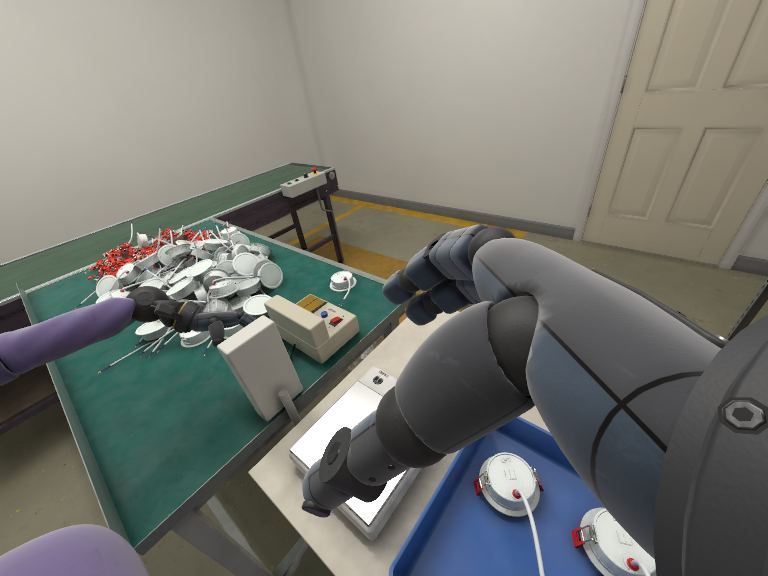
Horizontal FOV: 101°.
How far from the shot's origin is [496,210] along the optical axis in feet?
9.210

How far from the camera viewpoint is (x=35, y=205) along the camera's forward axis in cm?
218.9

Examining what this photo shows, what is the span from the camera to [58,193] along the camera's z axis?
7.406 feet

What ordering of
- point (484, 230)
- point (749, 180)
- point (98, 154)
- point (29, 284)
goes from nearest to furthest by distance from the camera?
point (484, 230), point (29, 284), point (749, 180), point (98, 154)

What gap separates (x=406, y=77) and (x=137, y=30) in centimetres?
204.9

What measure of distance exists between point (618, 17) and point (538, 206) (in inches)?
46.01

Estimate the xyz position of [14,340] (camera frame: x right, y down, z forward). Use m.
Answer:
(-0.572, 0.081, 0.487)

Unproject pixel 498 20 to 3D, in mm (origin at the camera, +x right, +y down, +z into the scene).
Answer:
(764, -1785, 2101)

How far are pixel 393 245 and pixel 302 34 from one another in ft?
7.709

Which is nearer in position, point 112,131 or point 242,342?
point 242,342

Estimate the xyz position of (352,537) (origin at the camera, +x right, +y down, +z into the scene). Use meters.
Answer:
(-0.048, 0.382, 0.483)

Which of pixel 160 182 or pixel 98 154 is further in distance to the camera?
pixel 160 182

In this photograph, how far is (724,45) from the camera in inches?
62.40

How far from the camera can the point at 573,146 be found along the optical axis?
2.201m

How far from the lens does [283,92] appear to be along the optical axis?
329.4 cm

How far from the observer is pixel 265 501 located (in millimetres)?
1233

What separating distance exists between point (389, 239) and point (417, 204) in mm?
661

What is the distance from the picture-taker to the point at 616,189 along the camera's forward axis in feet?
7.167

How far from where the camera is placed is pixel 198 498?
574 millimetres

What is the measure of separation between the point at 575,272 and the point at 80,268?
6.343ft

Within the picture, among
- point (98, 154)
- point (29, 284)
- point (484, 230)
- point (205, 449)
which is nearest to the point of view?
point (484, 230)

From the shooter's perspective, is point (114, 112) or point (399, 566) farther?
point (114, 112)

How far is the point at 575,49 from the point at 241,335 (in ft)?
8.261
